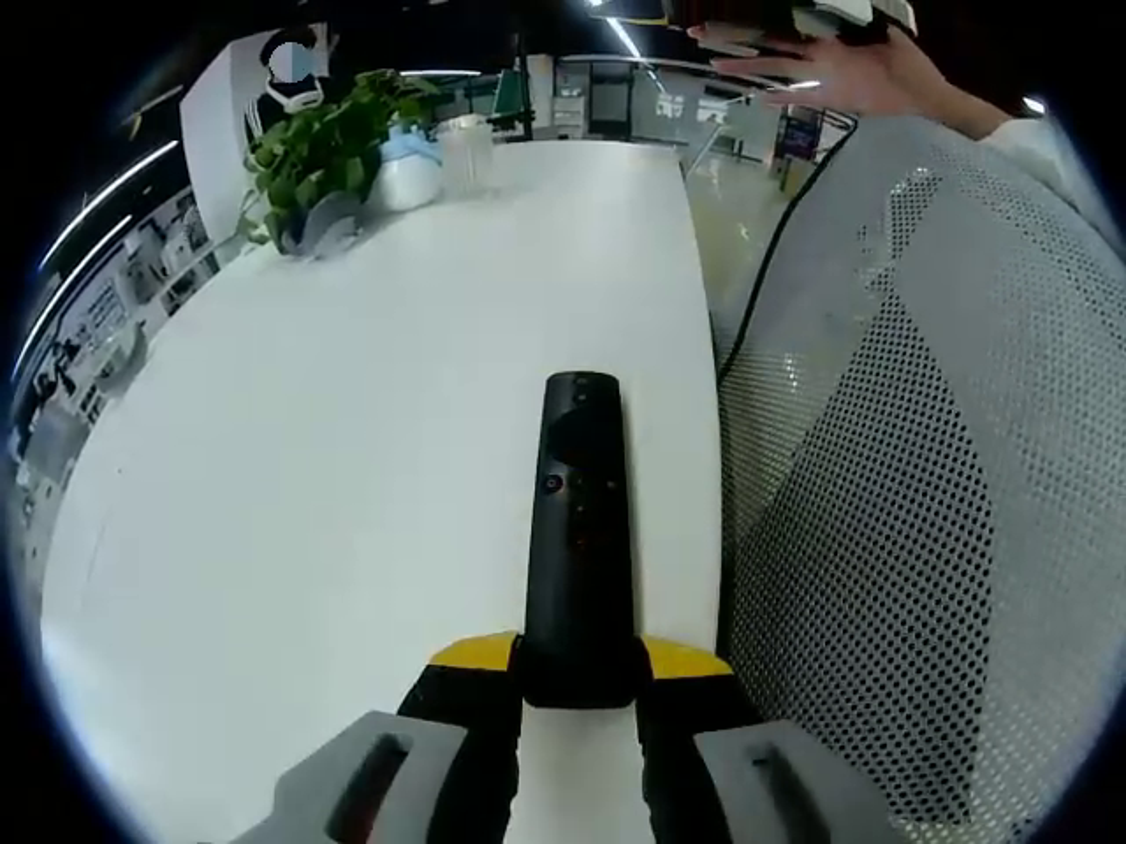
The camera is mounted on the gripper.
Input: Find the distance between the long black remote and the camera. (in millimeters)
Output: 103
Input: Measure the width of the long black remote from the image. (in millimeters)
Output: 34
